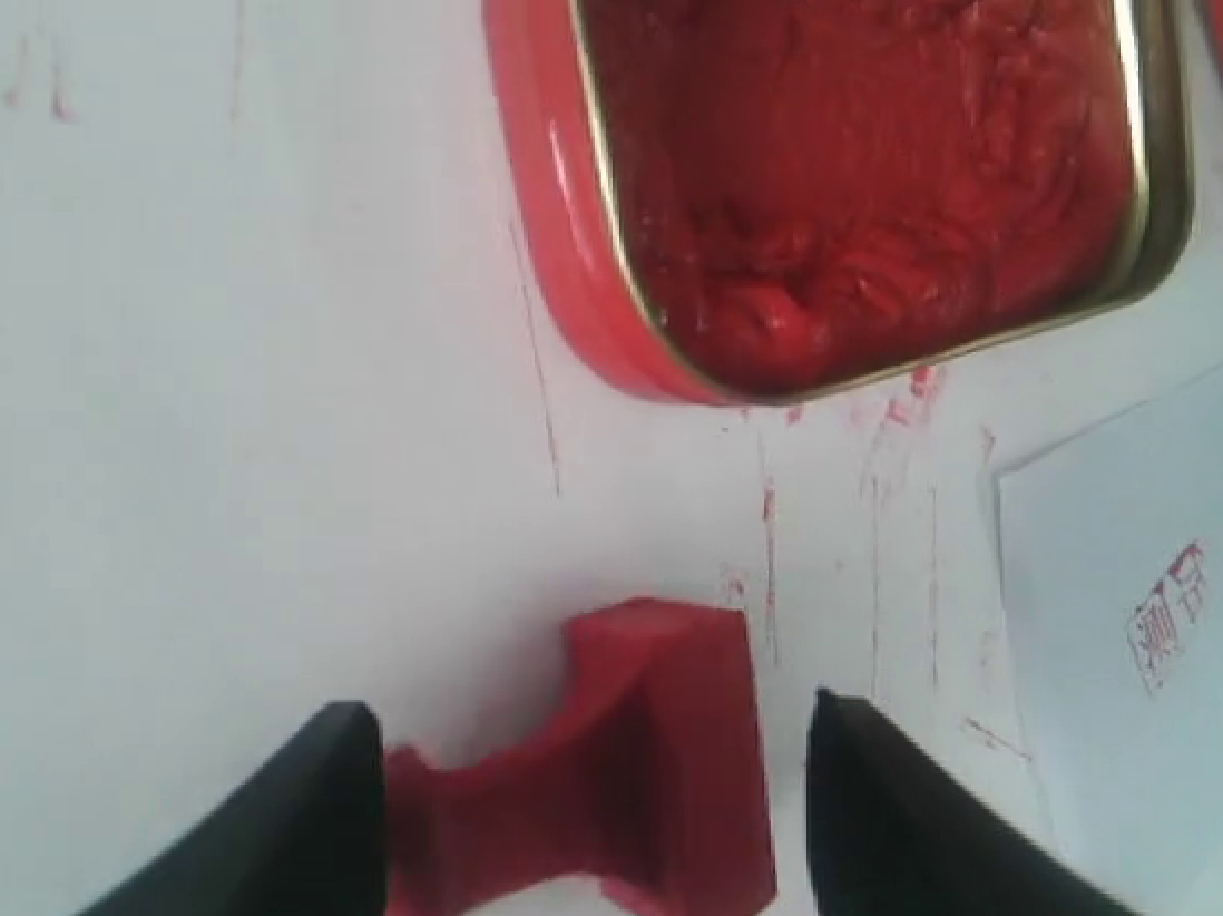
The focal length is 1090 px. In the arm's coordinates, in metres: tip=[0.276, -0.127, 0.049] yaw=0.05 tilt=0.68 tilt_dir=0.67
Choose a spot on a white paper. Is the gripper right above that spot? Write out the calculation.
White paper: pixel (1146, 533)
Spot straight below the gripper: (461, 725)
Offset right in the picture ≈ 0.160 m
Offset up in the picture ≈ 0.023 m
Picture right, in the arm's axes = (cos(yaw), sin(yaw)) = (cos(0.05), sin(0.05)) = (0.999, 0.050)
Picture up, in the arm's axes = (-sin(yaw), cos(yaw)) = (-0.050, 0.999)
Move = offset right × picture right + offset up × picture up = 0.160 × (0.999, 0.050) + 0.023 × (-0.050, 0.999) = (0.159, 0.031) m
Target = tip + move = (0.276, -0.127) + (0.159, 0.031) = (0.435, -0.096) m
Distance to move = √(0.159² + 0.031²) = 0.162 m
Lined up (within 0.02 m)? 0.162 ≥ 0.02, so no
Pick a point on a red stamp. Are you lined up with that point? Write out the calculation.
Red stamp: pixel (1159, 625)
Spot straight below the gripper: (461, 725)
Offset right in the picture ≈ 0.166 m
Offset up in the picture ≈ 0.004 m
Picture right, in the arm's axes = (cos(yaw), sin(yaw)) = (cos(0.05), sin(0.05)) = (0.999, 0.050)
Picture up, in the arm's axes = (-sin(yaw), cos(yaw)) = (-0.050, 0.999)
Move = offset right × picture right + offset up × picture up = 0.166 × (0.999, 0.050) + 0.004 × (-0.050, 0.999) = (0.166, 0.012) m
Target = tip + move = (0.276, -0.127) + (0.166, 0.012) = (0.442, -0.115) m
Distance to move = √(0.166² + 0.012²) = 0.166 m
Lined up (within 0.02 m)? 0.166 ≥ 0.02, so no
